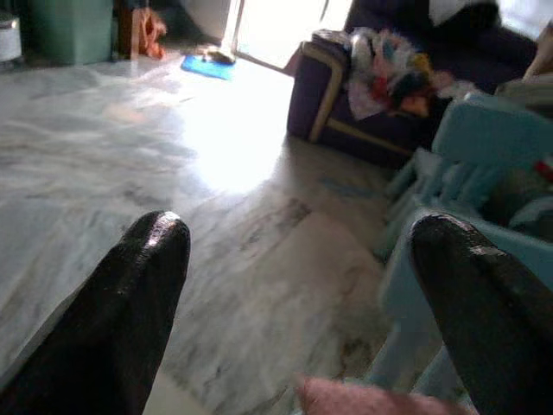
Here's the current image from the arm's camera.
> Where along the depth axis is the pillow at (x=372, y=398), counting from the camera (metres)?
around 0.574 metres
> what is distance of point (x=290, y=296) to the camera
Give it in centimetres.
around 116.1 centimetres
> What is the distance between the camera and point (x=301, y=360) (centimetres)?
around 99.7 centimetres
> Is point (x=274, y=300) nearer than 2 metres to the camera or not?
yes
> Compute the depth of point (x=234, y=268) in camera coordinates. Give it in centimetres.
around 118.5 centimetres
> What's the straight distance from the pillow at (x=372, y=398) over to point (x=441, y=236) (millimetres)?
around 579 millimetres
